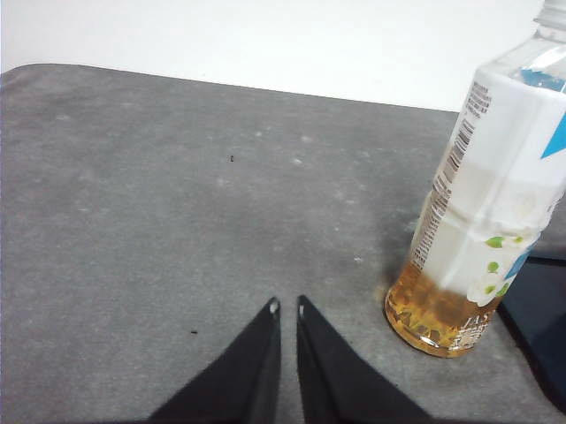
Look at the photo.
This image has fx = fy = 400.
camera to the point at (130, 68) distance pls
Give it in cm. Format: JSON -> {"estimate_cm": 66}
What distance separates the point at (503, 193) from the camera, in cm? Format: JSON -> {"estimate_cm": 19}
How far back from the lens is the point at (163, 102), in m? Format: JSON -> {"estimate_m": 0.57}
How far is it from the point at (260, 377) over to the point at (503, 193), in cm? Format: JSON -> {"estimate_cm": 16}
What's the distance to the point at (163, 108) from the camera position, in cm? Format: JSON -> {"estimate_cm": 56}
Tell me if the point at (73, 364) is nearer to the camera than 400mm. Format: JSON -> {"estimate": true}
